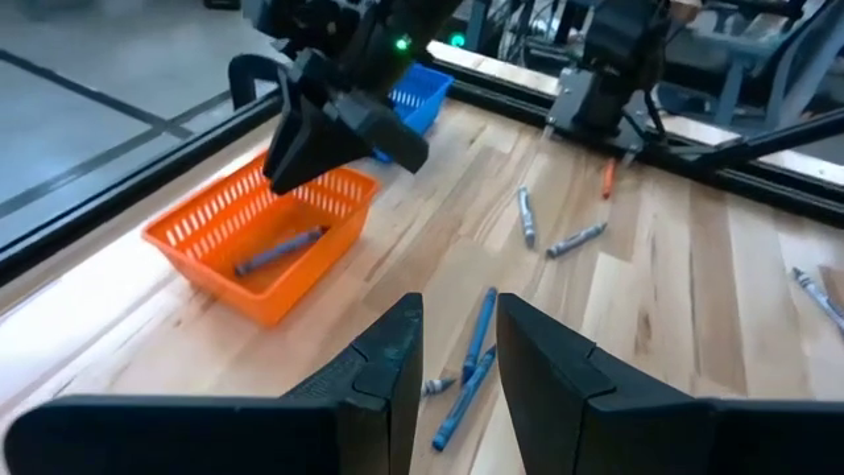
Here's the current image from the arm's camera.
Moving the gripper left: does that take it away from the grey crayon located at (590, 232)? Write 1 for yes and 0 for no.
1
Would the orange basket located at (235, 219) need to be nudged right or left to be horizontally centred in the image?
right
